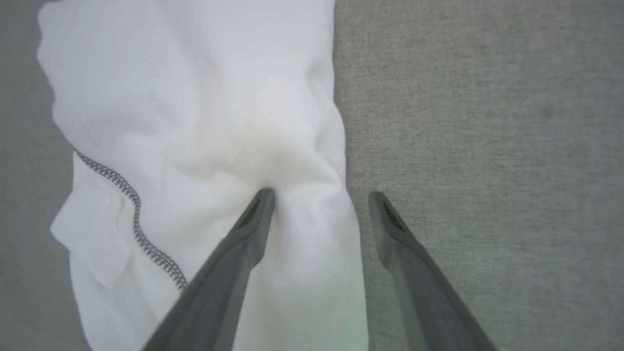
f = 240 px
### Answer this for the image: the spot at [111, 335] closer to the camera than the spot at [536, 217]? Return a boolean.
false

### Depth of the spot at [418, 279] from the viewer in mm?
67 mm

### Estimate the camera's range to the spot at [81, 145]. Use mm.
134 mm

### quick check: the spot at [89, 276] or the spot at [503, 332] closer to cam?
the spot at [503, 332]

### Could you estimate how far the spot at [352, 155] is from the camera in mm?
121 mm

